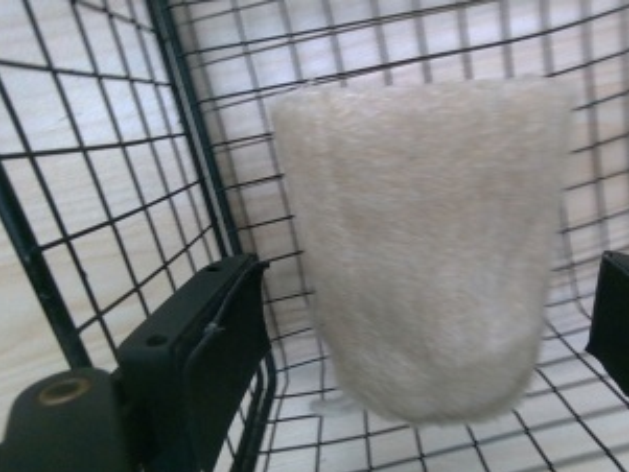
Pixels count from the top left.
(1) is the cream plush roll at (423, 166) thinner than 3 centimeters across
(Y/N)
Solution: N
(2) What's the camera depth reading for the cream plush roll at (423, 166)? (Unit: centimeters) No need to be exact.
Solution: 8 centimeters
